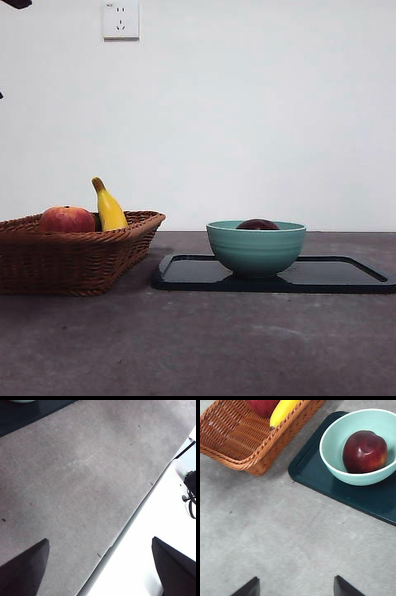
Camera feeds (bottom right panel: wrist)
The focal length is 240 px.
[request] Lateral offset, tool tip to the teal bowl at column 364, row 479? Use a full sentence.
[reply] Taken left-right from the claw, the teal bowl at column 364, row 479 is located 90mm to the right.
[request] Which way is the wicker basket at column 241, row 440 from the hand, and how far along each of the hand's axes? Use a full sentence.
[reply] Seen from the gripper's frame, the fingertips reach the wicker basket at column 241, row 440 by moving 111mm to the left, 59mm up and 415mm forward.
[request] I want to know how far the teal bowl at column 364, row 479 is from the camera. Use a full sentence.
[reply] The estimated depth of the teal bowl at column 364, row 479 from the camera is 315mm.
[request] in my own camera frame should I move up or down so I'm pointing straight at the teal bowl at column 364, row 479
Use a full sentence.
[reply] To be aimed dead at the teal bowl at column 364, row 479, I should move in my camera view up.
